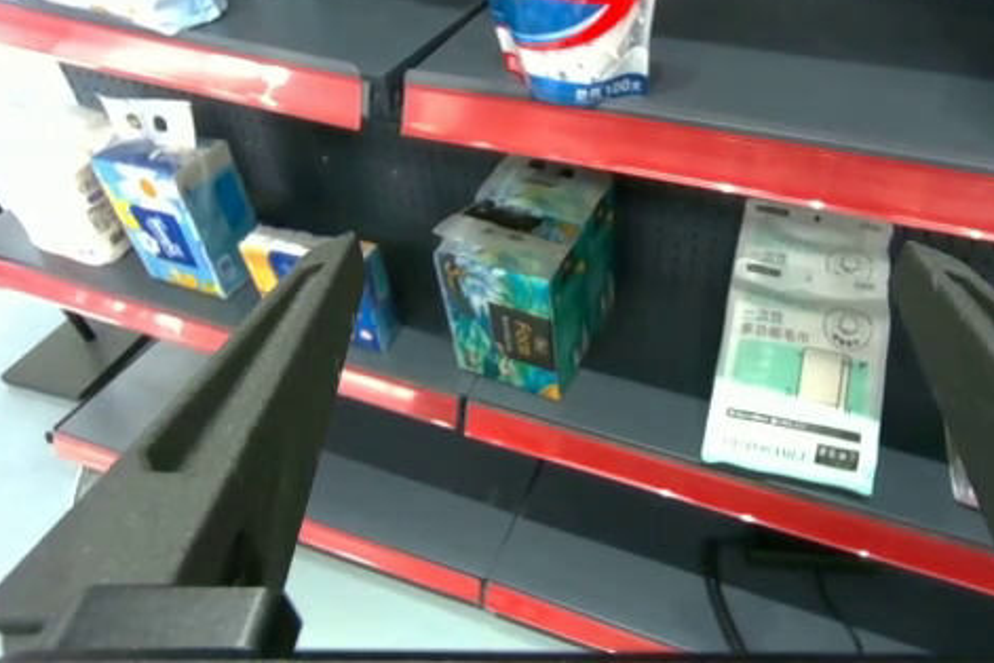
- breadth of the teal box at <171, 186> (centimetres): 14.9
